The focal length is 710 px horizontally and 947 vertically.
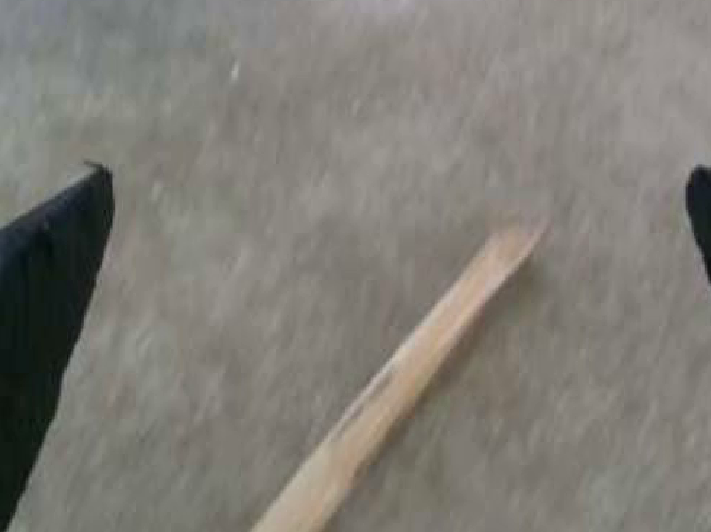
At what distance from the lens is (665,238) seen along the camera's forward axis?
1.210ft

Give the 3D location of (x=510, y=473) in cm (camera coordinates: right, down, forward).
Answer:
(5.9, 5.9, 27.5)

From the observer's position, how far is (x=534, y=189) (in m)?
0.379

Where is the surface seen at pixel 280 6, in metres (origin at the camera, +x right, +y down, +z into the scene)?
(-0.051, -0.132, 0.468)

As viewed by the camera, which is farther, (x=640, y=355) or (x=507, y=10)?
(x=507, y=10)

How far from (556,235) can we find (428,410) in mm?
117

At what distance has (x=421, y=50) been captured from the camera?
456 mm

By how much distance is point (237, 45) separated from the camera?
1.418ft

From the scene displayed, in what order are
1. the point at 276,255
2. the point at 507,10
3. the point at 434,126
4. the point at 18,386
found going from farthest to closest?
the point at 507,10
the point at 434,126
the point at 276,255
the point at 18,386

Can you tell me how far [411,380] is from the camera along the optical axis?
0.292 m

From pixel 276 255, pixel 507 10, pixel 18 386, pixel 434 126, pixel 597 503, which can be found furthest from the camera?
pixel 507 10

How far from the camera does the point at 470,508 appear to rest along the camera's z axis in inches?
10.36

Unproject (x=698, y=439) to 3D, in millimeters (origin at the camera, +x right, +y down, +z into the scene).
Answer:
(141, 53, 295)

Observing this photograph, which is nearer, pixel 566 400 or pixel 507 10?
pixel 566 400

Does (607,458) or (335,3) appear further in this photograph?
(335,3)

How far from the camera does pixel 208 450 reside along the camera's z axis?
0.875 ft

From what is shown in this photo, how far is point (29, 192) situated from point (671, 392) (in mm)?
300

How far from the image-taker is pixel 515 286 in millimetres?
334

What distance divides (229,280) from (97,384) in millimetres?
67

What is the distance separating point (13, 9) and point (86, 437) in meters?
0.255

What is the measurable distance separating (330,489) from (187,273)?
0.339ft

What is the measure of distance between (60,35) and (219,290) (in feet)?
0.623

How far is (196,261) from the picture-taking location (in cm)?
32.1
